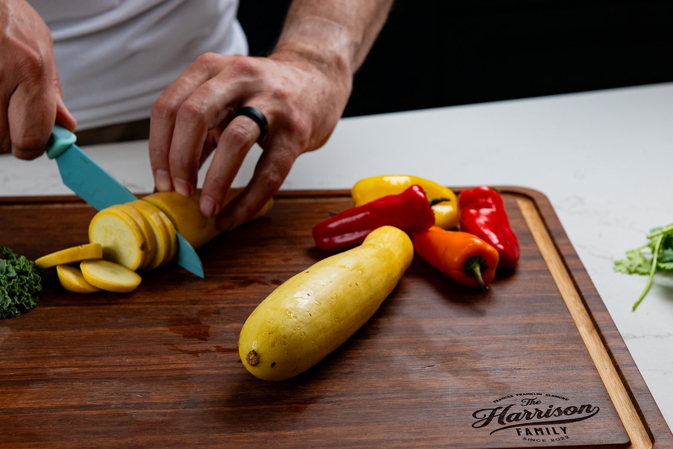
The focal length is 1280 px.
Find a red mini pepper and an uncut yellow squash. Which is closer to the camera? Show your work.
Red mini pepper: pixel (374, 217), depth ~ 110.2 cm
Uncut yellow squash: pixel (323, 306), depth ~ 92.5 cm
Compare the depths: 92.5 < 110.2
Closer: uncut yellow squash
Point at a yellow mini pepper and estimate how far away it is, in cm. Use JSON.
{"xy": [402, 185], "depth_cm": 115.9}
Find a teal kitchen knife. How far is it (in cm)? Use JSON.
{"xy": [103, 187], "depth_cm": 108.8}
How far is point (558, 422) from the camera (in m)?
0.875
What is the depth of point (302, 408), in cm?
89.0
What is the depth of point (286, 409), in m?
0.889
